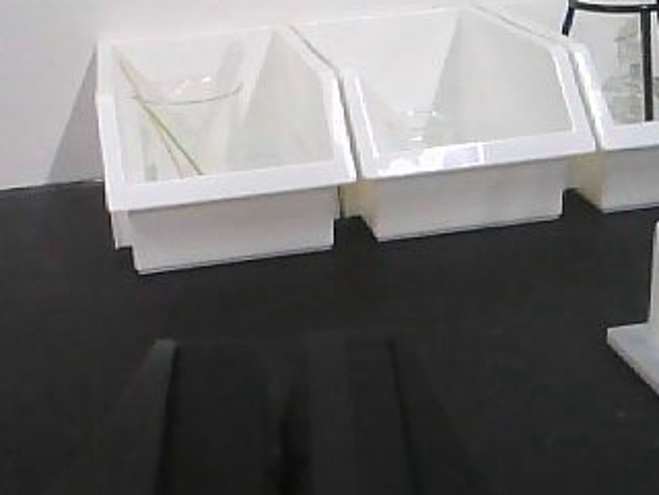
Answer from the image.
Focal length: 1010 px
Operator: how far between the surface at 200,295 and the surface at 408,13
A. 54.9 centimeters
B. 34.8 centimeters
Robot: B.
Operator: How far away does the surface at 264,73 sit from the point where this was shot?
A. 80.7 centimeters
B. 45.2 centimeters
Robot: A.
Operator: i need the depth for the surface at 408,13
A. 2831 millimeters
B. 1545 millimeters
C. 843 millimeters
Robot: C.
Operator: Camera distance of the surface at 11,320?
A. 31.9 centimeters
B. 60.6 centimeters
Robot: B.
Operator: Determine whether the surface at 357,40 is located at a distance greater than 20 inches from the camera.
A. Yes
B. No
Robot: A.
